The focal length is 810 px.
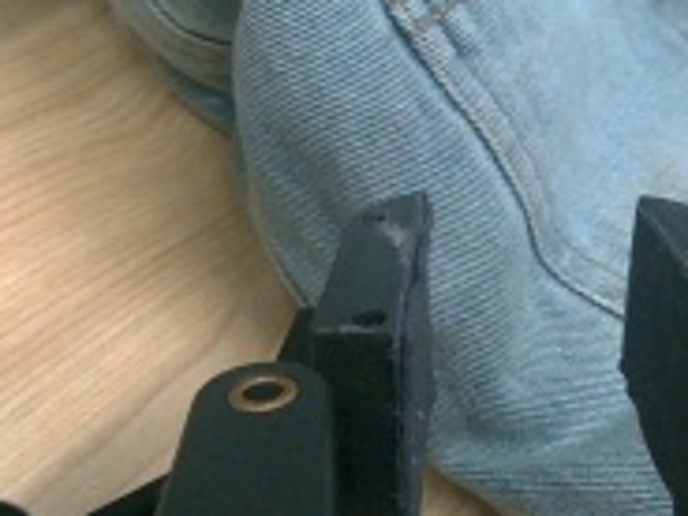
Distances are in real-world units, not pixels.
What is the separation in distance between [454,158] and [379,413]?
0.07 meters

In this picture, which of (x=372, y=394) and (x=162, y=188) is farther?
(x=162, y=188)

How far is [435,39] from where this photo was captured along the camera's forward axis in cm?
14.4

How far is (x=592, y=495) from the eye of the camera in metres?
0.14

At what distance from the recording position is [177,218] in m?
0.18

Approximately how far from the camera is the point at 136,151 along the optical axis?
0.631ft

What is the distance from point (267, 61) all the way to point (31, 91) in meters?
0.08

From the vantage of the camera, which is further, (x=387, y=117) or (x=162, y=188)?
(x=162, y=188)

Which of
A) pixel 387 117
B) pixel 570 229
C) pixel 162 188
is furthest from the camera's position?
pixel 162 188

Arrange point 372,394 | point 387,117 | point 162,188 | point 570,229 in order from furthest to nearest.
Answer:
point 162,188, point 570,229, point 387,117, point 372,394

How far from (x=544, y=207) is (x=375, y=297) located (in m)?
0.08

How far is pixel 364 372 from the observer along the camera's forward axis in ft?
0.25

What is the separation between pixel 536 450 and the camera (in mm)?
147

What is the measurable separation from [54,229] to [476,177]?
91 millimetres

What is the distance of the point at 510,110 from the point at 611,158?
37 millimetres

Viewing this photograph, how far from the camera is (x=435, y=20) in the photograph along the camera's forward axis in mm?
144

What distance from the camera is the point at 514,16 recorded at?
0.16m

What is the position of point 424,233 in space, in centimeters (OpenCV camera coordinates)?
(1.0, -0.3, 9.9)

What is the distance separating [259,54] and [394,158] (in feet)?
0.09

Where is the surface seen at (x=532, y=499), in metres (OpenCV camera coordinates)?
(0.035, 0.044, 0.146)

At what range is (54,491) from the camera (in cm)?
15.2

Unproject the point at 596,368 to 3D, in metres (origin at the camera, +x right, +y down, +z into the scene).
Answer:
(0.048, 0.021, 0.150)

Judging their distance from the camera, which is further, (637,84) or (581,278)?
(637,84)
